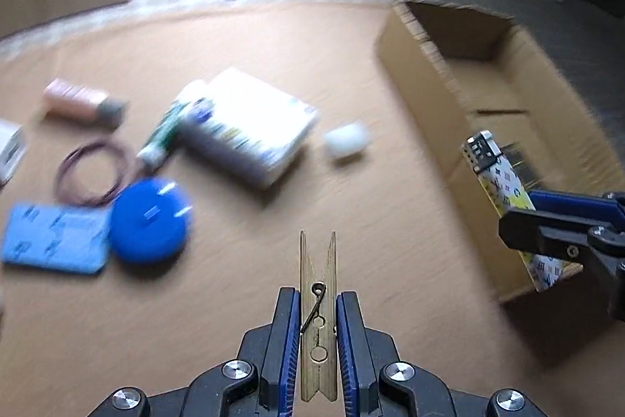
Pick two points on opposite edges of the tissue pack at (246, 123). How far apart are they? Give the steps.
Physical size ~ 6.3 cm
Endpoints: (221, 166), (270, 85)
Apparent size = sqrt((270 - 221)**2 + (166 - 85)**2) = 95 px
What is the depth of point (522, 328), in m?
0.222
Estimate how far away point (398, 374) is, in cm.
7.7
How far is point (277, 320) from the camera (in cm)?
10.0
